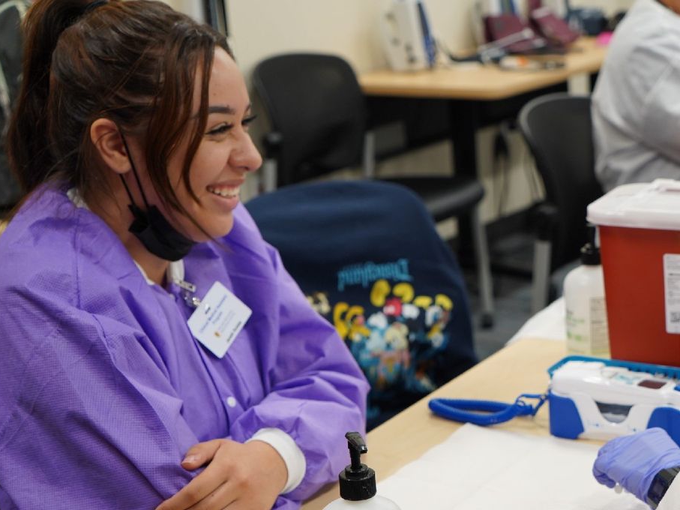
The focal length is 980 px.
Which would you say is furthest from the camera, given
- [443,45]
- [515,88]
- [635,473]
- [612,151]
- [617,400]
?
[443,45]

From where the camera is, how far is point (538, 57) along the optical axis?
13.5 ft

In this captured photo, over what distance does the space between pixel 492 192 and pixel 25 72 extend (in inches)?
146

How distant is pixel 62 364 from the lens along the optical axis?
1090mm

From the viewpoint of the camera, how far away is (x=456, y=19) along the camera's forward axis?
4.53 meters

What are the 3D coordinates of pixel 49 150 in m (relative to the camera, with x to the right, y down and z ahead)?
(-0.39, -0.14, 1.31)

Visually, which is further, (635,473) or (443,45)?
(443,45)

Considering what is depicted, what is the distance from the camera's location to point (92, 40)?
1.24 metres

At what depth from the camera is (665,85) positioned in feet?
8.46

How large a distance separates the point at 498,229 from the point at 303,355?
11.6 ft

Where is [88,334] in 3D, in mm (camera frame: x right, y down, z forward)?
(-282, 89, 1107)

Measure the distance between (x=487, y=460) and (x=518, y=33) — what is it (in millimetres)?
3358

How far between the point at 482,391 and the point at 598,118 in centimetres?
156

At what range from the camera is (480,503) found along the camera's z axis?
44.9 inches

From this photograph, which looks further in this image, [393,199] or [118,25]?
[393,199]

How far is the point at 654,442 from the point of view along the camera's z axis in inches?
42.6

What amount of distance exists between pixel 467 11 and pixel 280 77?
4.50ft

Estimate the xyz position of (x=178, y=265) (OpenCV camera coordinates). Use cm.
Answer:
(-22, 1, 135)

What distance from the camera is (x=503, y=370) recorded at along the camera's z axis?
1508mm

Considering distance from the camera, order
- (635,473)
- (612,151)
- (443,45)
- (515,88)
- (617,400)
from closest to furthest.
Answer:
(635,473), (617,400), (612,151), (515,88), (443,45)

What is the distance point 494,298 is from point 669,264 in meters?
2.85

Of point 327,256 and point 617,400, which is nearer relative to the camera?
point 617,400

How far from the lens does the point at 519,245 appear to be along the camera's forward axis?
4.71 metres
